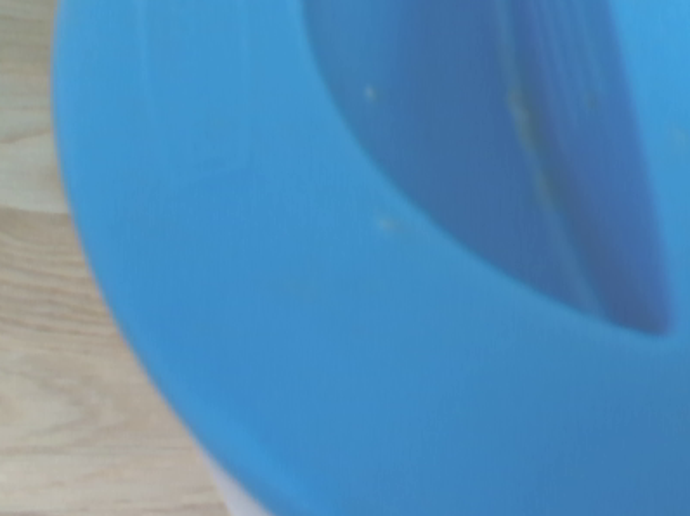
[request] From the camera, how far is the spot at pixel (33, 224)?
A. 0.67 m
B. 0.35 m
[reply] B
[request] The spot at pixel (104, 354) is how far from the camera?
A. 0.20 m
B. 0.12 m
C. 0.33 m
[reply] C
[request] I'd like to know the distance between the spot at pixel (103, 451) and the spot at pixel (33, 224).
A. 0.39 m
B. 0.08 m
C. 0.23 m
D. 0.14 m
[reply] B
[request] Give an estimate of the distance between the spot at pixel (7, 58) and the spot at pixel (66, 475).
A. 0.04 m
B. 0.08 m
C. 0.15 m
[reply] C
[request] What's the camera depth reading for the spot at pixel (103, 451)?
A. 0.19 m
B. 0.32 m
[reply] B
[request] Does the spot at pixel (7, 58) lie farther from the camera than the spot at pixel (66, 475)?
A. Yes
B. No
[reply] A
